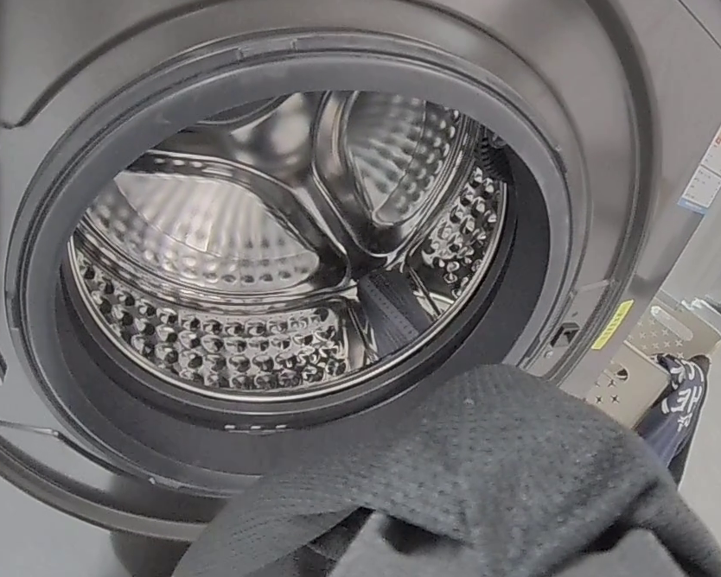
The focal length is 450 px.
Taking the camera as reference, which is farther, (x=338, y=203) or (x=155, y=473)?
(x=338, y=203)

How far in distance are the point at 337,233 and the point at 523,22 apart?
1.393 ft

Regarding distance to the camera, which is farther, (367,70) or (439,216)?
(439,216)

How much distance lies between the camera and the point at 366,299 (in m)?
0.601

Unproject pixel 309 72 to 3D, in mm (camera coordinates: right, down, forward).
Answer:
(-22, -79, 158)

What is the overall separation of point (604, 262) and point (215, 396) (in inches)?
13.01

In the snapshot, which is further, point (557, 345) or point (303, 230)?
point (303, 230)

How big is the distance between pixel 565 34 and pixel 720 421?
5.025 feet

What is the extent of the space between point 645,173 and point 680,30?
11.0 cm

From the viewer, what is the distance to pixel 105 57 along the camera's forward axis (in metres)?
0.151

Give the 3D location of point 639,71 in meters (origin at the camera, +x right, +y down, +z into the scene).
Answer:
(0.167, -0.127, 0.214)

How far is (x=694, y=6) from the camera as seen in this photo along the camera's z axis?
18.3 cm

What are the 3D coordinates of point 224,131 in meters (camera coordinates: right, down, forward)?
(-0.152, -0.158, 0.470)

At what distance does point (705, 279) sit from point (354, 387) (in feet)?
6.767

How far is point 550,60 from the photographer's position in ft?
0.661

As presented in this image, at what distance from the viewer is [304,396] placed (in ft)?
1.352

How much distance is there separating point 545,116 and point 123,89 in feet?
0.677

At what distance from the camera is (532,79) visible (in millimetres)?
206

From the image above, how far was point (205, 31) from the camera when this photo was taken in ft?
0.502

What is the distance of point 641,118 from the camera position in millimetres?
241

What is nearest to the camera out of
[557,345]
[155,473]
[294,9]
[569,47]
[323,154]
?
[294,9]

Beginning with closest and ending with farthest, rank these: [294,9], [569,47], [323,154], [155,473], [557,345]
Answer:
[294,9]
[569,47]
[155,473]
[557,345]
[323,154]

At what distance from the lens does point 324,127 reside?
0.493 m
